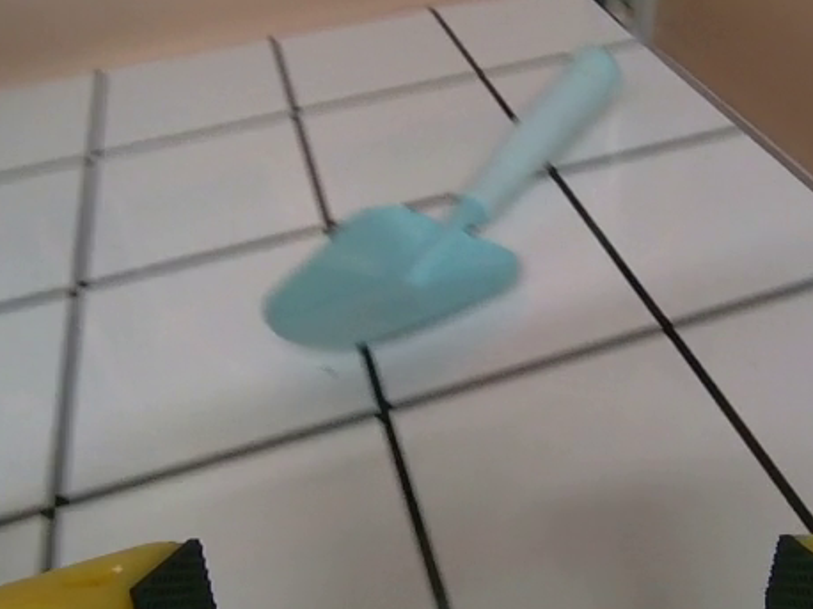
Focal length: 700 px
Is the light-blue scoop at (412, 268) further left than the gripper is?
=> Yep
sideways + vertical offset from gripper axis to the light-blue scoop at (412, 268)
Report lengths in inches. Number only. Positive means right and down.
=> -1.0, 1.0
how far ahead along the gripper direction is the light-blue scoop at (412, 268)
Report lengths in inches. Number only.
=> 6.6
